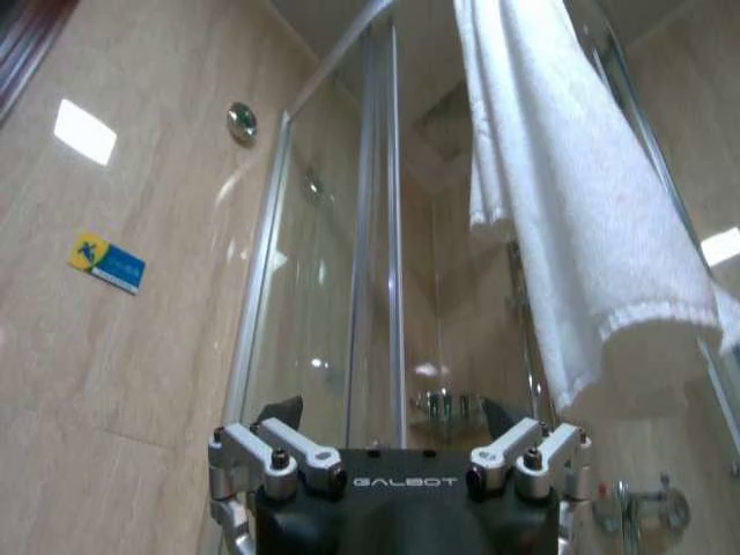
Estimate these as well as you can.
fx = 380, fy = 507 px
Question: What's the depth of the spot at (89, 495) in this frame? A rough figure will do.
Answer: Roughly 24 inches

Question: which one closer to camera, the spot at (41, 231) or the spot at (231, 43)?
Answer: The spot at (41, 231)

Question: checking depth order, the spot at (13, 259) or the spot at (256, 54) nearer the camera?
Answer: The spot at (13, 259)

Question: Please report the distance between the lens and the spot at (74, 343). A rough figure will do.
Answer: Roughly 26 inches

